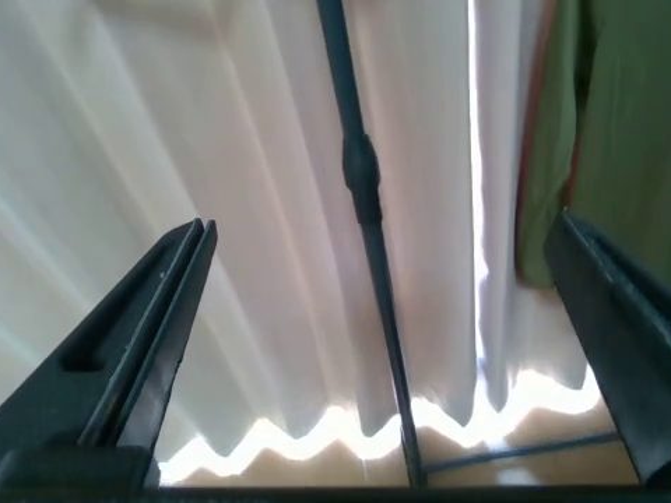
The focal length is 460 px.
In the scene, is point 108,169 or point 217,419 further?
point 217,419

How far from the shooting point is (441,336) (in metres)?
0.879

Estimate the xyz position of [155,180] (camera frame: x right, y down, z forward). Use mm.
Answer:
(-238, -94, 614)

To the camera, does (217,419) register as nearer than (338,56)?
No

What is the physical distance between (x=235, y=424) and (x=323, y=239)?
59.5cm

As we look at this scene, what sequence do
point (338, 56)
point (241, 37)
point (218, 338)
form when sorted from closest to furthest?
point (338, 56) < point (241, 37) < point (218, 338)

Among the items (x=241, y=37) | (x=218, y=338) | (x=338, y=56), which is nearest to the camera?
(x=338, y=56)

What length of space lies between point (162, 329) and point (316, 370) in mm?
891

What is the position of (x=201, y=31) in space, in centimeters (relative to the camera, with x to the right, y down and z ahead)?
(-15.1, -24.9, 51.9)

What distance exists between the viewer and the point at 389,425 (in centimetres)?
108.2

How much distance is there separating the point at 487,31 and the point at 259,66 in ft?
0.858

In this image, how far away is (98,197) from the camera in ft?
2.119

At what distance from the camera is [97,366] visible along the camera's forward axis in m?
0.100

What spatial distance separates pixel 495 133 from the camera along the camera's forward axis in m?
0.585

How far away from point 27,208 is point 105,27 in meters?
0.300

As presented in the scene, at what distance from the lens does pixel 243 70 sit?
55.4cm

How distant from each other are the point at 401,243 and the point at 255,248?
0.792ft

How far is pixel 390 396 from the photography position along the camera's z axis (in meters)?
1.020

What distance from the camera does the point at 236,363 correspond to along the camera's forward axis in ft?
3.025

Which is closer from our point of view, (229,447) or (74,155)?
(74,155)

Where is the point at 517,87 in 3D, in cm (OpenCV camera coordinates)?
(21.9, -19.7, 54.3)

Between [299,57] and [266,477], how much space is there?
3.044 feet

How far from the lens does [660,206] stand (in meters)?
0.531
